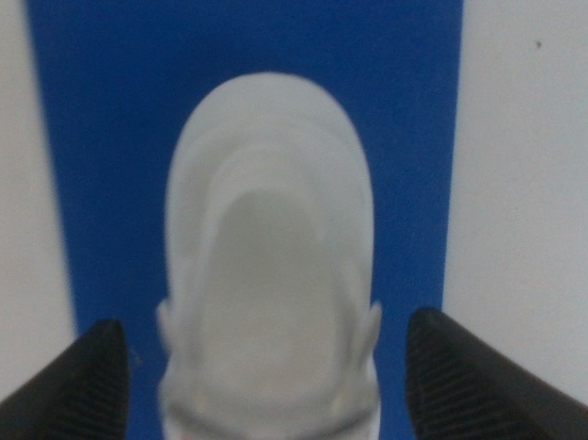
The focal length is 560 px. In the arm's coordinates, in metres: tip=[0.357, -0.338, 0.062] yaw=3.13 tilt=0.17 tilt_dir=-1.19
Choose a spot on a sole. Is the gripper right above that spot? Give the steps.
Sole: pixel (270, 274)
Going straight down, the gripper lands at: (274, 291)
Error right in the picture: about -0.001 m
Error up in the picture: about 0.005 m
Picture right, in the arm's axes = (cos(yaw), sin(yaw)) = (cos(3.13), sin(3.13)) = (-1.000, 0.012)
Picture up, in the arm's axes = (-sin(yaw), cos(yaw)) = (-0.012, -1.000)
Move = error right * picture right + error up * picture up = -0.001 * (-1.000, 0.012) + 0.005 * (-0.012, -1.000) = (0.001, -0.005) m
Target = tip + move = (0.357, -0.338) + (0.001, -0.005) = (0.358, -0.343) m
Distance to move = sqrt(0.001^2 + (-0.005)^2) = 0.005 m
Lined up (within 0.02 m)? 0.005 < 0.02, so yes
